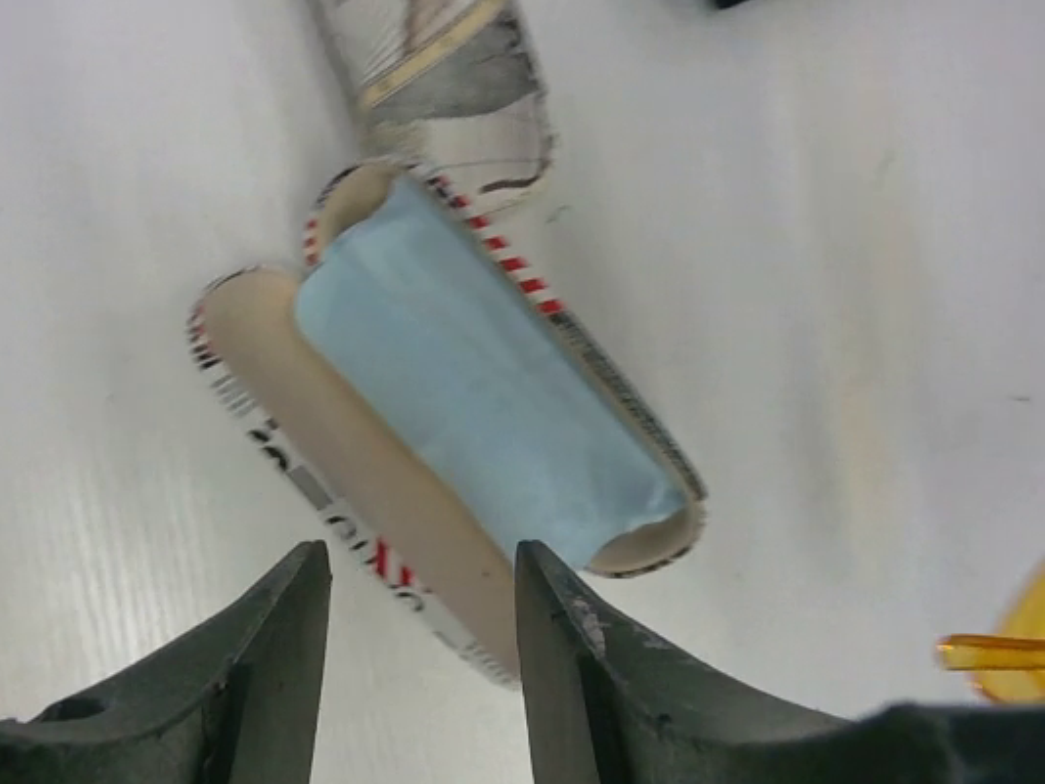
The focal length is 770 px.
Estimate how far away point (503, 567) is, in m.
0.256
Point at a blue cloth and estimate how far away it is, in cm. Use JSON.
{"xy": [421, 323], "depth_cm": 24.5}
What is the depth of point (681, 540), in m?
0.242
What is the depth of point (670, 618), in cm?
28.5
